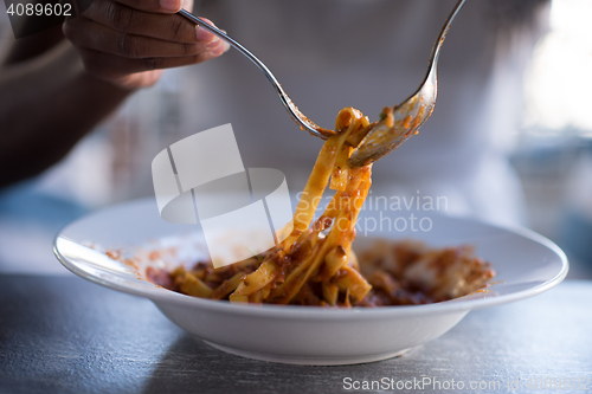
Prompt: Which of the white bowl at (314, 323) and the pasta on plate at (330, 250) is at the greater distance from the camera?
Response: the pasta on plate

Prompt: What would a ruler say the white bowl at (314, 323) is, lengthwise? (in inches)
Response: about 9.6 in

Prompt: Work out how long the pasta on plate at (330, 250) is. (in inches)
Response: about 7.6 in

